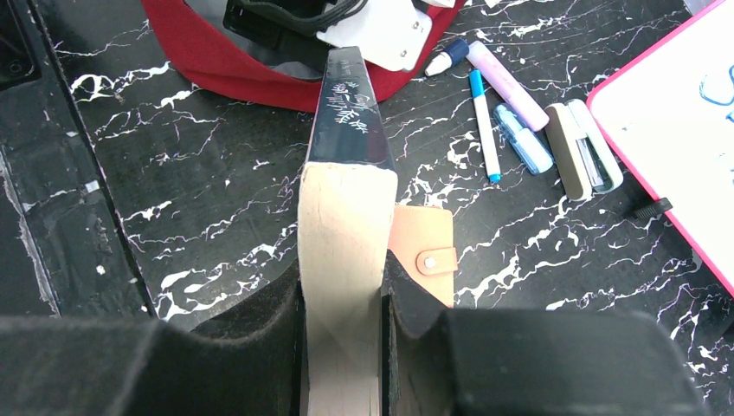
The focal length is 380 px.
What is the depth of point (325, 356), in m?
0.10
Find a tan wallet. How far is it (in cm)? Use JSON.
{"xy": [424, 251], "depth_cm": 34.6}
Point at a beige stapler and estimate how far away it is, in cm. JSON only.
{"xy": [584, 147], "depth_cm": 39.0}
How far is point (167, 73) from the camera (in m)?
0.36
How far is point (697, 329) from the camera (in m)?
0.40
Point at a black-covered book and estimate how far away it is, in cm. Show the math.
Location: (346, 199)
Edge pixels: (298, 228), (388, 235)
Span in pixels = sqrt((388 - 298)**2 + (235 - 228)**2) = 90 px
Real span ~ 2.1 cm
Depth = focal length * real span / span in pixels = 380 * 2.1 / 90 = 8.9 cm
